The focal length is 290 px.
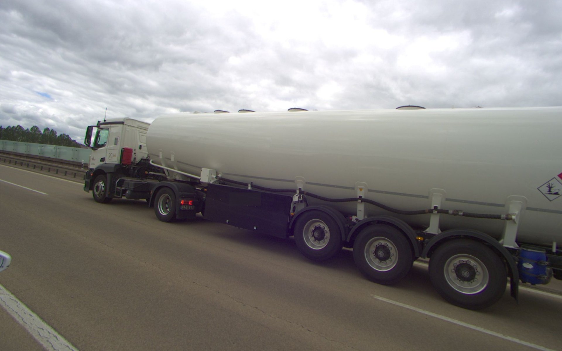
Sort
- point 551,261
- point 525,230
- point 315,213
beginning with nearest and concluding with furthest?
1. point 551,261
2. point 525,230
3. point 315,213

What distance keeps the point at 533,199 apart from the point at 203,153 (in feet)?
23.2

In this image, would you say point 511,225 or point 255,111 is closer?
point 511,225

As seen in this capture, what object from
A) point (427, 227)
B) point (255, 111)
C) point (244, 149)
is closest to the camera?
point (427, 227)

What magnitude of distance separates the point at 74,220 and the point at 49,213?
1.02 metres

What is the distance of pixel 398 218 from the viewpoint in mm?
5666

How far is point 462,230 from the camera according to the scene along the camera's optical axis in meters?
5.26

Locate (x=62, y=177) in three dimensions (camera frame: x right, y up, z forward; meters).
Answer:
(-14.47, 0.34, 19.01)

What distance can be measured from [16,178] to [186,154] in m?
13.3

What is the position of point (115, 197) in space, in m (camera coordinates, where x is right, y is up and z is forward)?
(-5.62, -0.46, 9.73)

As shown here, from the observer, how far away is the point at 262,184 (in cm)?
704

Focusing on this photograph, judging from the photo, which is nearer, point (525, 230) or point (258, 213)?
point (525, 230)

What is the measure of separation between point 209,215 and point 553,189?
778cm

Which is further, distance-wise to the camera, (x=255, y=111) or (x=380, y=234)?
(x=255, y=111)

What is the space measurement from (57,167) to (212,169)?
18.3 meters

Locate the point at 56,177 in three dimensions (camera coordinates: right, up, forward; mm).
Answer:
(-14851, 371, 19027)

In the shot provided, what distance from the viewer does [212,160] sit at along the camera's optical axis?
7.82 metres

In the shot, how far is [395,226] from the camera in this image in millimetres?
5545

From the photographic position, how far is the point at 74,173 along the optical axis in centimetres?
1891

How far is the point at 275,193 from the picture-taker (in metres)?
6.96

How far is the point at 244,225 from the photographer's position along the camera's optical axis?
6.75 metres

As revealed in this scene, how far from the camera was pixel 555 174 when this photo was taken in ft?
13.7

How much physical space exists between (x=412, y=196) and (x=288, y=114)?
11.2ft
